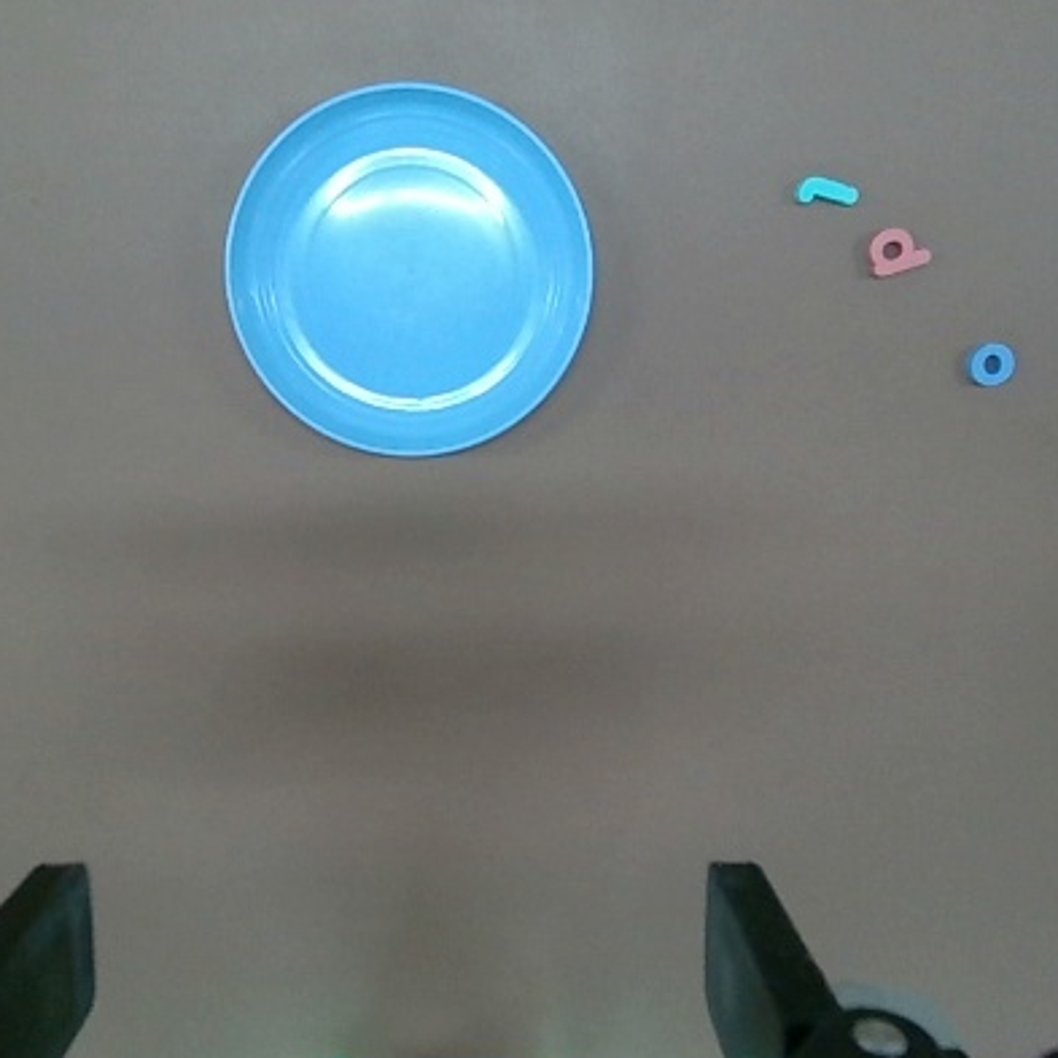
the blue plate at <410, 243> camera range (cm): 57.7
the blue plate at <410, 243> real width (cm): 19.7
